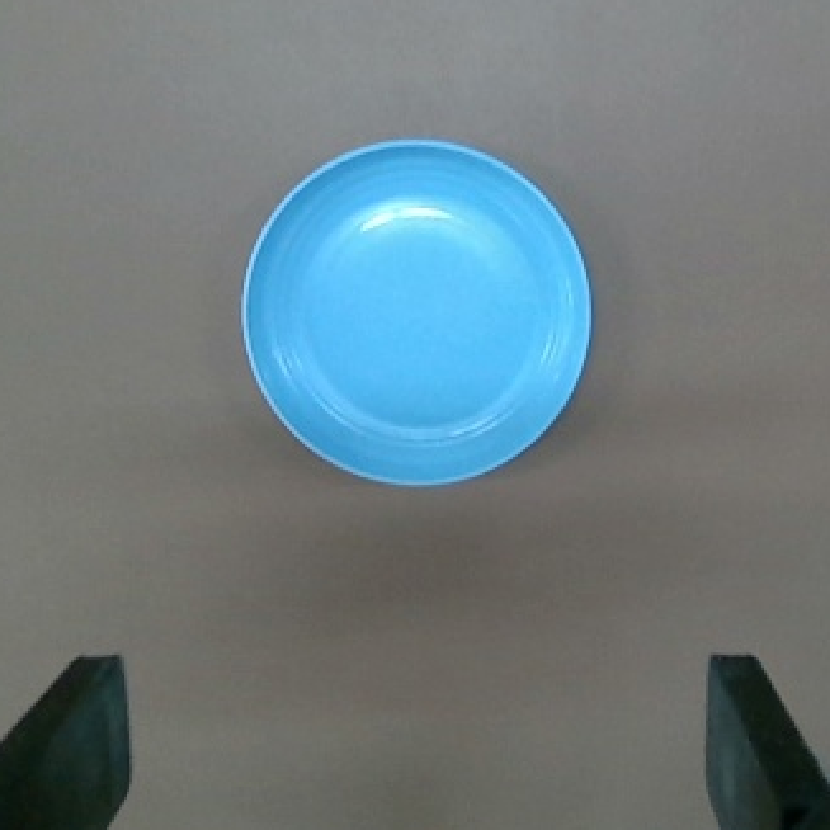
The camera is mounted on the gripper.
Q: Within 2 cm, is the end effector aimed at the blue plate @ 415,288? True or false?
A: false
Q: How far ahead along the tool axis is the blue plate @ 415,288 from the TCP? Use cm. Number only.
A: 41.5
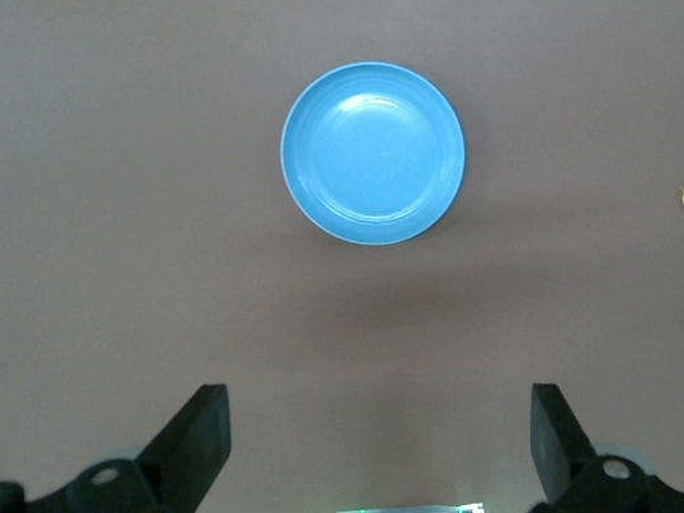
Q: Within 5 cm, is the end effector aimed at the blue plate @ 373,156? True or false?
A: false
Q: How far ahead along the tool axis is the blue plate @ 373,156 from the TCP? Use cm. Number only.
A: 41.3
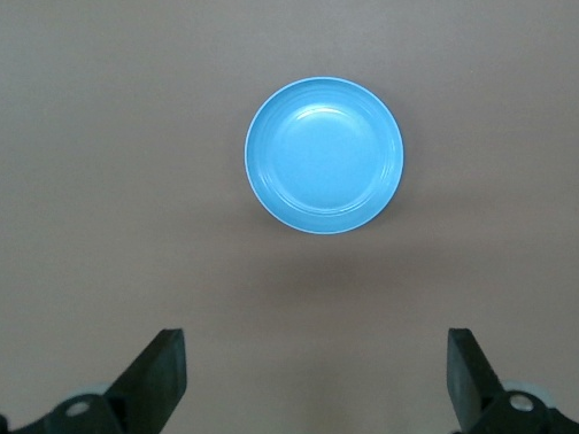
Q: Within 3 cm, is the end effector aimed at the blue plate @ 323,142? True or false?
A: false
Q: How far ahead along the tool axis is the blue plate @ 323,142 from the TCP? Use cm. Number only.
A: 41.3
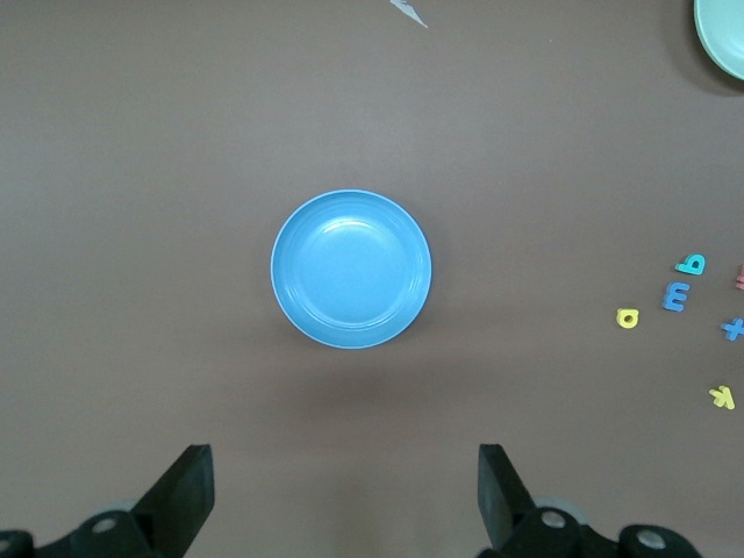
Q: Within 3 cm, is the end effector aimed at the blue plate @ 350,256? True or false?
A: false
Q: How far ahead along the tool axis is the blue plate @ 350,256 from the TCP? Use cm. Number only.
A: 41.3
